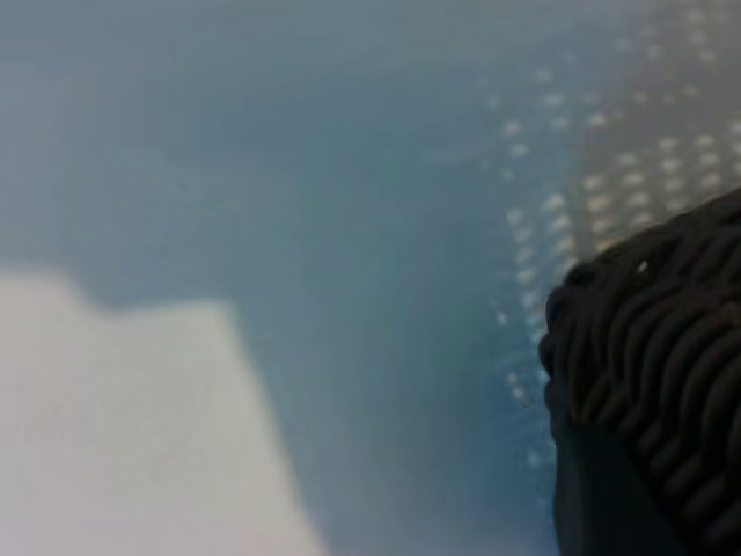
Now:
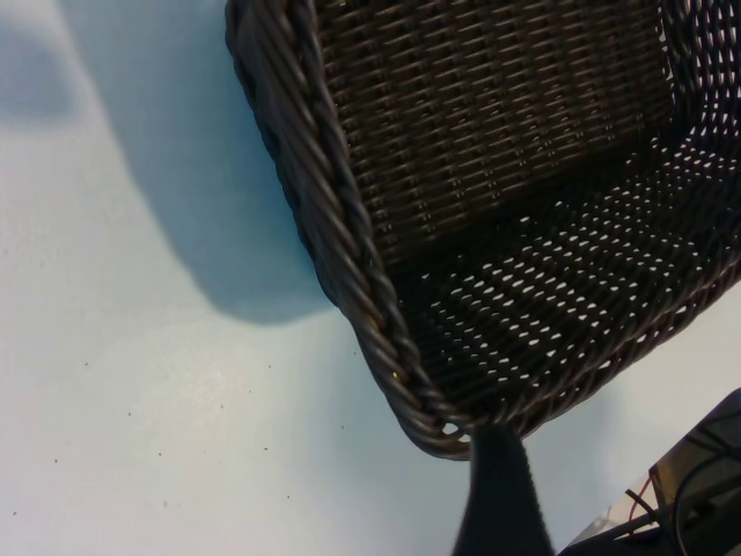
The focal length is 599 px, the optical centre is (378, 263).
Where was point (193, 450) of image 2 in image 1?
out of view
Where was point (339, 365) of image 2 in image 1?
out of view
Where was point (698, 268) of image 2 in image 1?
out of view
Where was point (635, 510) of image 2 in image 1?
out of view
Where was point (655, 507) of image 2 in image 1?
out of view
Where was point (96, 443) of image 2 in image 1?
out of view
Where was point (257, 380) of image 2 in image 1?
out of view
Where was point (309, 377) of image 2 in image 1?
out of view
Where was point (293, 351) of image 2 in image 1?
out of view
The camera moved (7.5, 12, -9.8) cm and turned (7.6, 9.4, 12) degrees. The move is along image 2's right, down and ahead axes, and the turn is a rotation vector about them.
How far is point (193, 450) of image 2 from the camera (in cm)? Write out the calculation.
In image 1: out of view, so can't triangulate
Estimated depth ≈ 19.1 cm
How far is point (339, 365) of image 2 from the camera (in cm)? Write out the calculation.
In image 1: out of view, so can't triangulate
Estimated depth ≈ 21.8 cm
